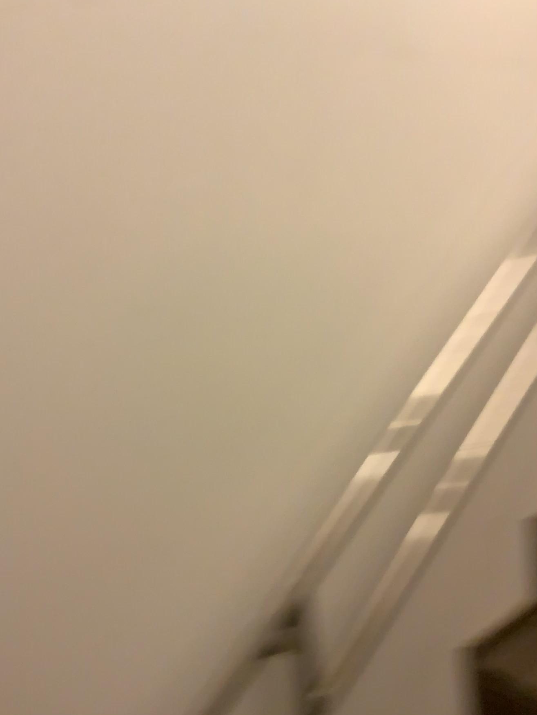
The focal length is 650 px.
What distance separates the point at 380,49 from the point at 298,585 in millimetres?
918

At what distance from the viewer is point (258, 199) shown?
3.24ft

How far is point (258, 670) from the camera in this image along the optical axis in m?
1.03

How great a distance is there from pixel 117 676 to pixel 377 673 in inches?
20.3

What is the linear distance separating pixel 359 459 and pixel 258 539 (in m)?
0.24

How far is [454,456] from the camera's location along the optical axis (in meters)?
1.28

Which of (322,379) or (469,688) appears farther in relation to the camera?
(469,688)

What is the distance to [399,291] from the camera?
1.18 metres

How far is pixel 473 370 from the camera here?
1.30 m

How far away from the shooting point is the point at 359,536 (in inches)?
45.1

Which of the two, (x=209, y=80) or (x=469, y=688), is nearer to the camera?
(x=209, y=80)

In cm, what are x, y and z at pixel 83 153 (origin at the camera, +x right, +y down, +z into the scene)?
(-24, -26, 83)

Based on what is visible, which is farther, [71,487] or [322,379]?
[322,379]

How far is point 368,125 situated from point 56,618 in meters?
0.90

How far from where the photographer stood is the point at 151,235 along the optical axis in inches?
35.0

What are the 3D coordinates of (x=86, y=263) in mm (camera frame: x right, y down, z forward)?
(-235, -122, 840)

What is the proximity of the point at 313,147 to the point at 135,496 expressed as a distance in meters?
0.61

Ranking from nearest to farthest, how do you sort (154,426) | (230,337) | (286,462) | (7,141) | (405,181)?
1. (7,141)
2. (154,426)
3. (230,337)
4. (286,462)
5. (405,181)

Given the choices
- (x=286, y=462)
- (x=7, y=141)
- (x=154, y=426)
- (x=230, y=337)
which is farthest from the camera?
(x=286, y=462)

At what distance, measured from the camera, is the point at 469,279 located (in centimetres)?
129

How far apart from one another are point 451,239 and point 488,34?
1.38 feet

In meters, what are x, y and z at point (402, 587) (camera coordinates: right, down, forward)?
(0.25, 0.43, 1.21)

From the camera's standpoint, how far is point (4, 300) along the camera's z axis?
0.78 m
